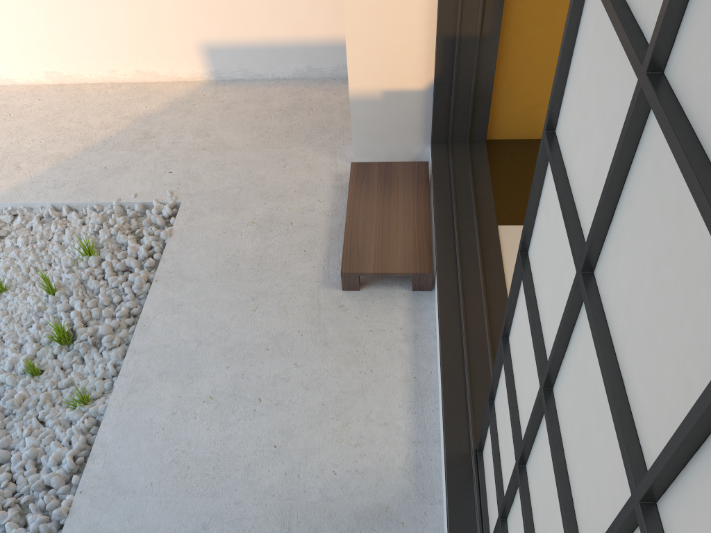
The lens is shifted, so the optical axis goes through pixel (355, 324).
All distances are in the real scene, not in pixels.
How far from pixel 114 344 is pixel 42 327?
1.07 feet

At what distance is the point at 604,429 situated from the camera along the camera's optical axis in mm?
717

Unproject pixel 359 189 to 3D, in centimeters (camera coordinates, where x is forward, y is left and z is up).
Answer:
(265, -2, 59)

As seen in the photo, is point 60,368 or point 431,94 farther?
point 431,94

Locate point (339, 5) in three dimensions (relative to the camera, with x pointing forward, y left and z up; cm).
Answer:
(316, 8, 164)

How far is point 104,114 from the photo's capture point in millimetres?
3347

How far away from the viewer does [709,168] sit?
47cm

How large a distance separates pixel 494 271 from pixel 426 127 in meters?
0.88

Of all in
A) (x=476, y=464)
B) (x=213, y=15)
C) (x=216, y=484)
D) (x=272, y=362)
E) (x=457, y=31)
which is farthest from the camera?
(x=213, y=15)

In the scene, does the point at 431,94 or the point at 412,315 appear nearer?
the point at 412,315

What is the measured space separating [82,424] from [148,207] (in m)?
1.18

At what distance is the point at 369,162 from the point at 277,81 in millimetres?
1074

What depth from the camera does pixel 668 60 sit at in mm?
552

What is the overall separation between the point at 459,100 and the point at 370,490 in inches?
65.9

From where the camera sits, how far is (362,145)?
2.85 meters

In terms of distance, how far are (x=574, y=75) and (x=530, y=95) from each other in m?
1.92

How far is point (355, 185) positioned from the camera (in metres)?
2.67

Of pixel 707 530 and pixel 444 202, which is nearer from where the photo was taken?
pixel 707 530

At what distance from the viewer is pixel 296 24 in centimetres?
325

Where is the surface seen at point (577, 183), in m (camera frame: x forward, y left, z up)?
(0.84, -0.30, 0.19)

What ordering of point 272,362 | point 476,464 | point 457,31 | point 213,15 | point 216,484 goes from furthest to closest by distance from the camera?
point 213,15, point 457,31, point 272,362, point 216,484, point 476,464

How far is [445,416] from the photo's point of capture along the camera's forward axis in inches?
73.6

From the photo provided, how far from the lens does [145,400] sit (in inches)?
83.9
